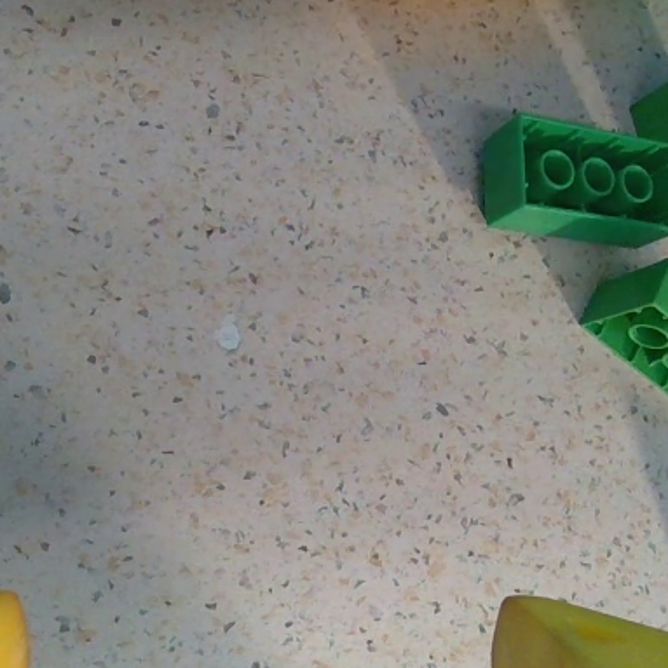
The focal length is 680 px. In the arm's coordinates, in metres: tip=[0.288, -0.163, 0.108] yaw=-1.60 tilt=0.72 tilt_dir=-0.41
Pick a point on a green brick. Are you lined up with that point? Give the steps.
Green brick: pixel (560, 178)
Going straight down, the gripper lands at: (148, 571)
Offset right in the picture ≈ 0.126 m
Offset up in the picture ≈ 0.124 m
Picture right, in the arm's axes = (cos(yaw), sin(yaw)) = (cos(-1.60), sin(-1.60)) = (-0.029, -1.000)
Picture up, in the arm's axes = (-sin(yaw), cos(yaw)) = (1.000, -0.029)
Move = offset right * picture right + offset up * picture up = 0.126 * (-0.029, -1.000) + 0.124 * (1.000, -0.029) = (0.120, -0.130) m
Goal = tip + move = (0.288, -0.163) + (0.120, -0.130) = (0.408, -0.293) m
Distance to move = sqrt(0.120^2 + (-0.130)^2) = 0.177 m
Lined up (within 0.02 m)? 0.177 >= 0.02, so no
